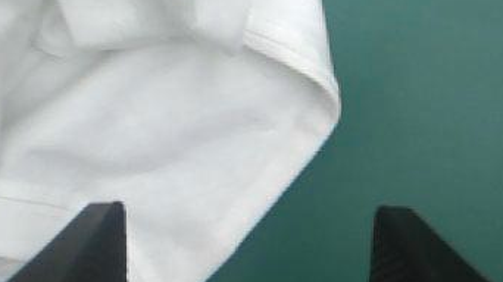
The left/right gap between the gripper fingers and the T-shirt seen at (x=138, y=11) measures 3.1 cm to the left.
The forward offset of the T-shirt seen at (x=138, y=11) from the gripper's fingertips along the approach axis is 9.5 cm.
